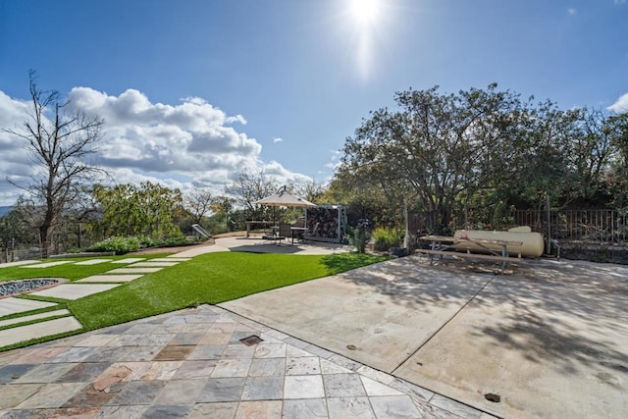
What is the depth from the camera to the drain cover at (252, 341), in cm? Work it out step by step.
Opposite edges: (241, 343), (260, 337)
Physical size across the view ≈ 19.8 cm
Size in the image = sqrt((260 - 241)^2 + (343 - 337)^2) = 20 px
Focal length ≈ 290 px
Depth = focal length * physical size / size in the image = 290 * 19.8 / 20 = 287.1 cm
